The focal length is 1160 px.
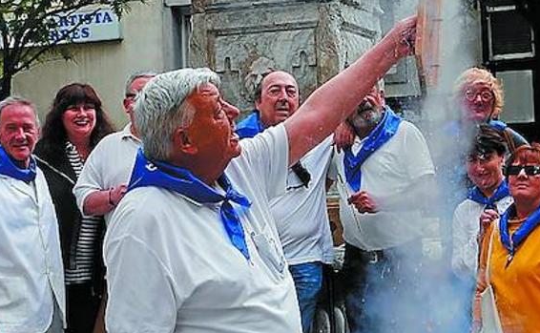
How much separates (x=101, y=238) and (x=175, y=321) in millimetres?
2503

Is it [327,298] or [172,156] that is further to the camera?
[327,298]

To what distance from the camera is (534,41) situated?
1552 cm

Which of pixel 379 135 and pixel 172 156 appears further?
pixel 379 135

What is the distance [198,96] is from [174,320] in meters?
0.55

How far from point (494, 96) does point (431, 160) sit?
409 mm

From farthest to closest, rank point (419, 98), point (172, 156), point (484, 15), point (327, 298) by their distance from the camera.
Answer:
point (484, 15) → point (419, 98) → point (327, 298) → point (172, 156)

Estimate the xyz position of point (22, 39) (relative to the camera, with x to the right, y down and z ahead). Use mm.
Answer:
(-2926, -1499, 13602)

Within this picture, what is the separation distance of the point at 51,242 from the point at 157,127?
80.6 inches

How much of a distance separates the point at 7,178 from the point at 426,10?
6.85 ft

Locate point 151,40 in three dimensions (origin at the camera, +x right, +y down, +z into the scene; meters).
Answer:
(-2.11, -2.24, 20.51)

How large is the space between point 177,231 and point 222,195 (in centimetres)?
16

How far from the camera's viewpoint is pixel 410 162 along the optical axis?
5.07 metres

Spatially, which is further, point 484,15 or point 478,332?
point 484,15

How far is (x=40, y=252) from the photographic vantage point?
4.74m

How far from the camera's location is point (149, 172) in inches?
114

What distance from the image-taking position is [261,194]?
3277 millimetres

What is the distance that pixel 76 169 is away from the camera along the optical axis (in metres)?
5.38

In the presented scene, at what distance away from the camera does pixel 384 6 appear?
6.43 meters

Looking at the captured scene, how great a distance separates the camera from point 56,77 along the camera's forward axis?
2091 centimetres

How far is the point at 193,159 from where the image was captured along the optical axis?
114 inches

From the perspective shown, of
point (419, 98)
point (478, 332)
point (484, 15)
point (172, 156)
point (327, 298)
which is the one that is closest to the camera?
point (172, 156)

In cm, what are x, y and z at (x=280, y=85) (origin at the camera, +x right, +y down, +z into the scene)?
(5, -34, 483)
